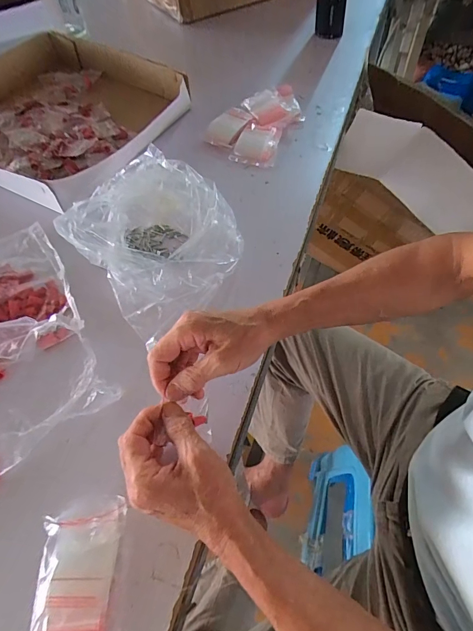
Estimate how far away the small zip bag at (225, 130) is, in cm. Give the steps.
Endpoints: (242, 108), (213, 145)
Actual size ~ 8.3 cm
Size in the image = sqrt((242 - 213)**2 + (145 - 108)**2) = 47 px
Focal length ~ 370 px
Depth = focal length * actual size / size in the image = 370 * 8.3 / 47 = 65.3 cm
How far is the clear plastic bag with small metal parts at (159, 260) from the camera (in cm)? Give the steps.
Endpoints: (111, 178), (209, 305)
Actual size ~ 21.3 cm
Size in the image = sqrt((209 - 111)**2 + (305 - 178)**2) = 160 px
Depth = focal length * actual size / size in the image = 370 * 21.3 / 160 = 49.3 cm
